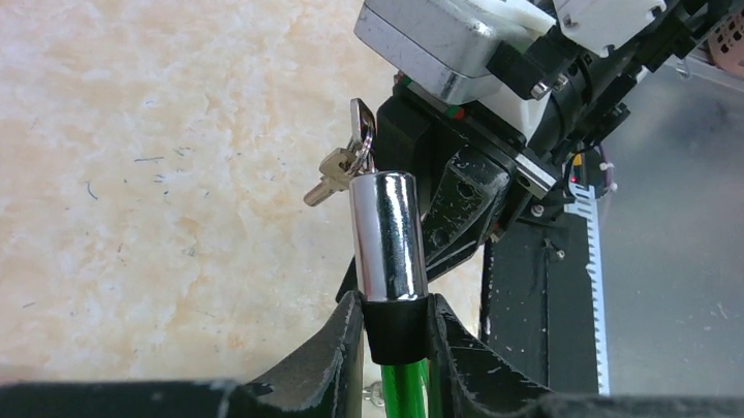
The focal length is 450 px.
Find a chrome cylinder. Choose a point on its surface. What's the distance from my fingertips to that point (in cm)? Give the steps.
Where the fingertips would meet: at (396, 305), depth ≈ 14.9 cm
Chrome cylinder: at (388, 236), depth ≈ 11.9 cm
Ahead = object depth - fingertip depth = 11.9 - 14.9 = -3.0 cm
Right of the fingertips ≈ -0.2 cm
Down from the fingertips ≈ -2.2 cm
Total distance = √(ahead² + right² + down²) = √((-3.0)² + (-0.2)² + (-2.2)²) = 3.7 cm
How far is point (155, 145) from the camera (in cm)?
41.2
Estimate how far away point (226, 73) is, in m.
0.467
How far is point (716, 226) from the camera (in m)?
0.557
